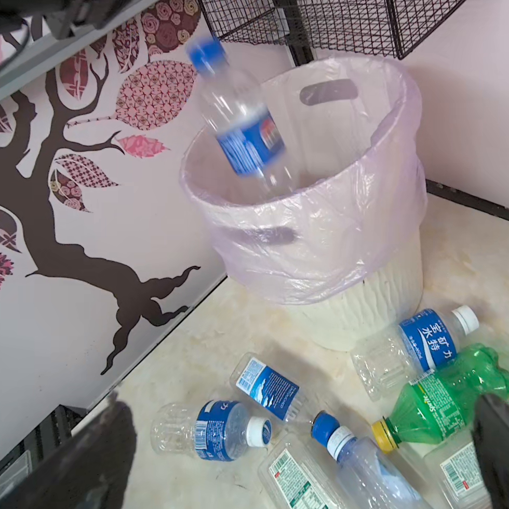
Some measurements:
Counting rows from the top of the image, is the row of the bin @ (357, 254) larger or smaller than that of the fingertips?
smaller
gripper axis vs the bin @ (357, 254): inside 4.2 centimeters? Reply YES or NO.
NO
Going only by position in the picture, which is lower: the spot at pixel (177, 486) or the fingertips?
the spot at pixel (177, 486)
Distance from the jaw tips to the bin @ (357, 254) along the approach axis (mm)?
approximately 206 millimeters
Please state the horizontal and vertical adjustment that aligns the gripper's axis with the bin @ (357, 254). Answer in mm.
right 53 millimeters and down 84 millimeters
